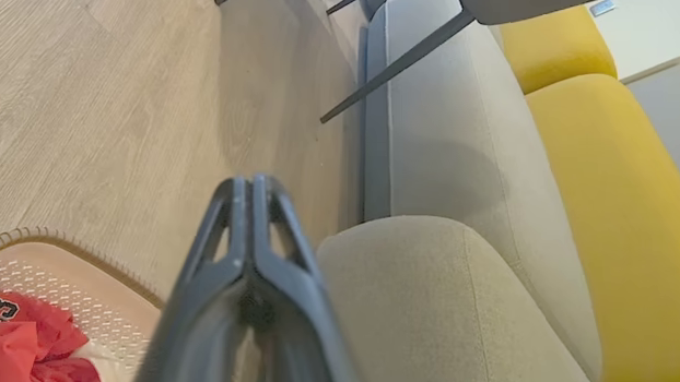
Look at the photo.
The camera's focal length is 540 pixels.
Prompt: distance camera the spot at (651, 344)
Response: 1413 millimeters

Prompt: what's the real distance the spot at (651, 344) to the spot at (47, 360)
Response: 1380 millimeters

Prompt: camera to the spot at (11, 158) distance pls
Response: 541 millimeters

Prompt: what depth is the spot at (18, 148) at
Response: 551 millimeters

